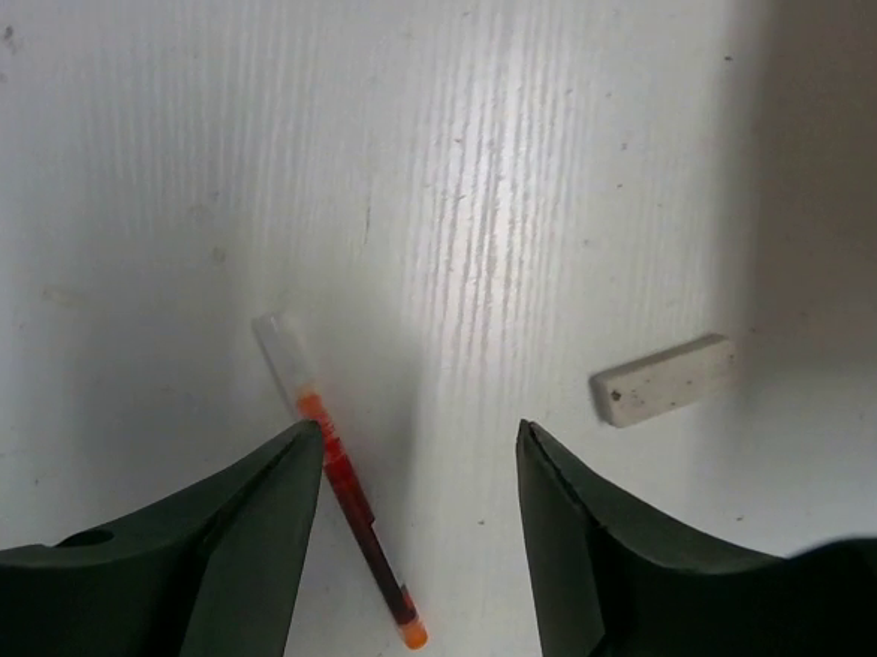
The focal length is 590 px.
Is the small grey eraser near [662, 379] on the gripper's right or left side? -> To bring the tool in line with the small grey eraser near [662, 379], nudge it right.
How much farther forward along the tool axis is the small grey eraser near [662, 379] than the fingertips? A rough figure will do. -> For the fingertips to be even with the small grey eraser near [662, 379], the arm must advance 6 centimeters.
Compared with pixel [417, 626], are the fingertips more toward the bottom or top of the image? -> The fingertips are nearer the top of the image than pixel [417, 626].
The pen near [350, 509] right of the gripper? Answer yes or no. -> No.
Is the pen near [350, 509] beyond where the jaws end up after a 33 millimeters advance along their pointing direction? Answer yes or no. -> No.
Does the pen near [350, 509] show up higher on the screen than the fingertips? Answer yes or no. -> No.
